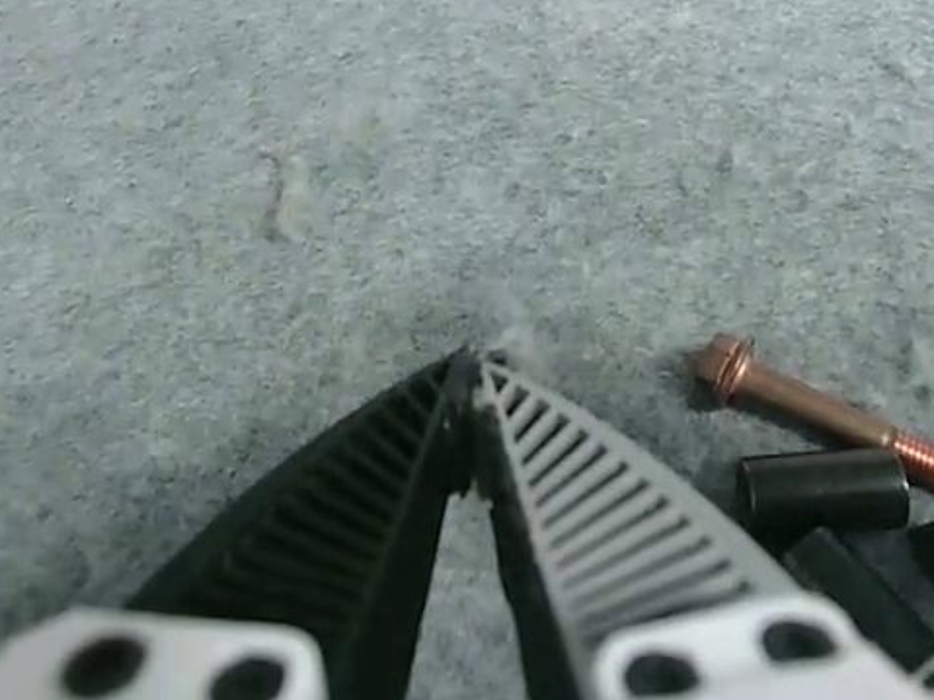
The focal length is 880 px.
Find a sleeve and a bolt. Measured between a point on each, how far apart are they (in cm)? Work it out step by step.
Sleeve: at (823, 490), depth ≈ 18.8 cm
Bolt: at (829, 412), depth ≈ 20.6 cm
Difference across the image ≈ 1.5 cm
Depth difference = 20.6 - 18.8 = 1.8 cm
Distance = sqrt(difference across the image^2 + depth difference^2) = sqrt(1.5^2 + 1.8^2) = 2.3 cm
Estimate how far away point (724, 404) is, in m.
0.22
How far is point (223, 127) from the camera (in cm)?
32.0
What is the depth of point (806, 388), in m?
0.21
